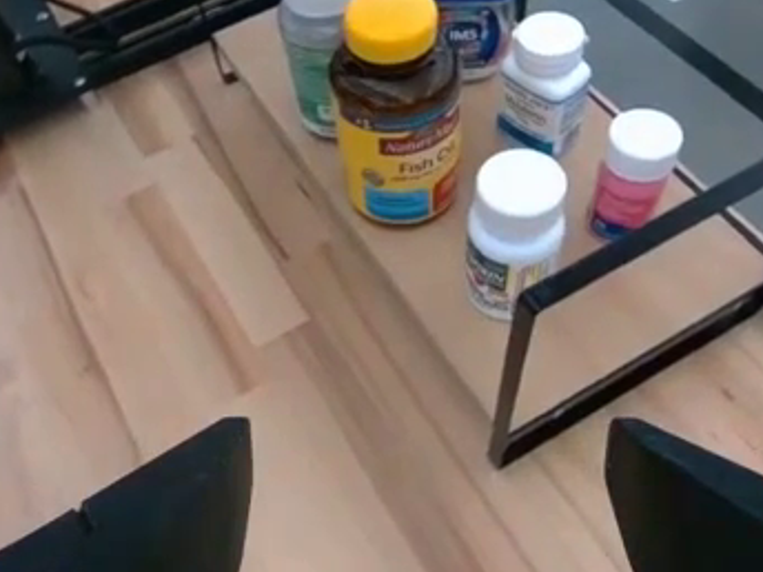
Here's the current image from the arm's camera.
Input: If the picture were mirrored horizontally, on which side of the pink label at (x=628, y=193) would the yellow lid at (x=391, y=23) show up, right or left?
Output: right
Input: Suppose the blue bottle at (x=466, y=1) is centered in the frame; which way should the camera turn to center the larger white-capped bottle at (x=322, y=29) instead, right or left?
Output: left
Input: In an image editor, if I drag the pink label at (x=628, y=193) horizontally until it overlaps the gripper, which direction, left or right, do I drag?
Output: left
Input: Were the wrist camera rolled upside down about its lens axis, would the larger white-capped bottle at (x=322, y=29) show up to the left or right of the blue bottle at (x=466, y=1)?
Output: right
